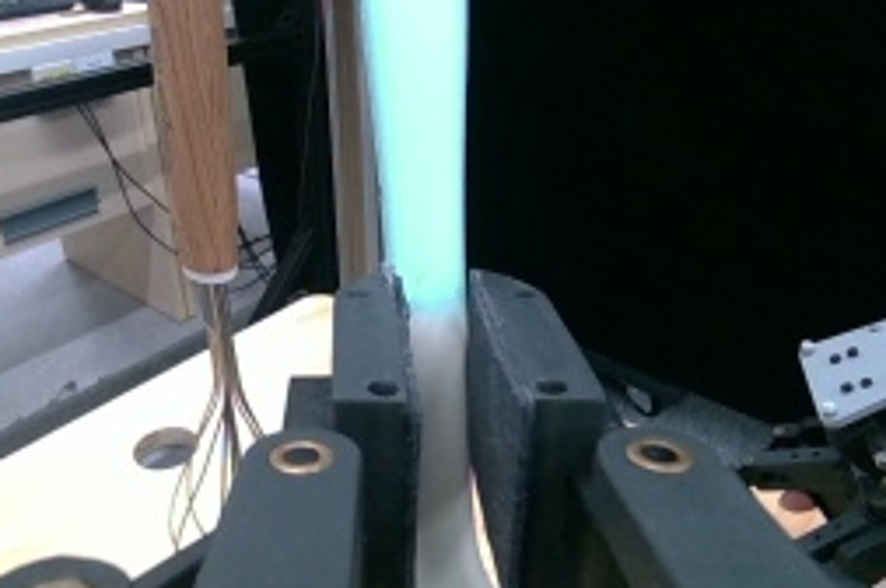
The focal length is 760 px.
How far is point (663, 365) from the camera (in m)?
1.386
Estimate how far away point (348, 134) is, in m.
0.243
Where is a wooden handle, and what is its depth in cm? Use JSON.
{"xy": [187, 8], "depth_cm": 18.5}
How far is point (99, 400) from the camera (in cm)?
160.2
